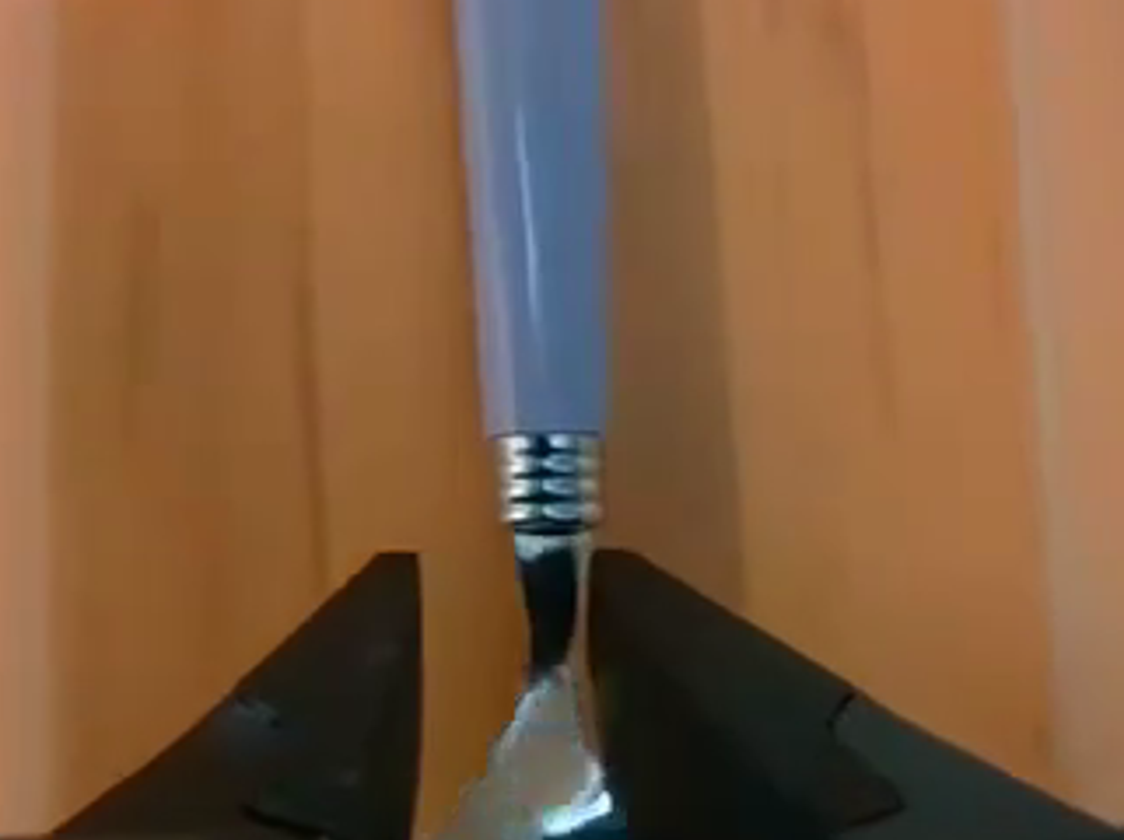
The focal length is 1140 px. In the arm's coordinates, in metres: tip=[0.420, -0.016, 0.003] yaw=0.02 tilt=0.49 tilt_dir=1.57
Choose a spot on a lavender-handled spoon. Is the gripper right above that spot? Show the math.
Lavender-handled spoon: pixel (526, 159)
Where the gripper would land: (507, 603)
Error right in the image: about 0.001 m
Error up in the image: about 0.041 m
Image right, in the arm's axes = (cos(yaw), sin(yaw)) = (cos(0.02), sin(0.02)) = (1.000, 0.020)
Image up, in the arm's axes = (-sin(yaw), cos(yaw)) = (-0.020, 1.000)
Move = error right * image right + error up * image up = 0.001 * (1.000, 0.020) + 0.041 * (-0.020, 1.000) = (0.000, 0.041) m
Target = tip + move = (0.420, -0.016) + (0.000, 0.041) = (0.420, 0.025) m
Distance to move = sqrt(0.000^2 + 0.041^2) = 0.041 m
Lined up (within 0.02 m)? 0.041 >= 0.02, so no
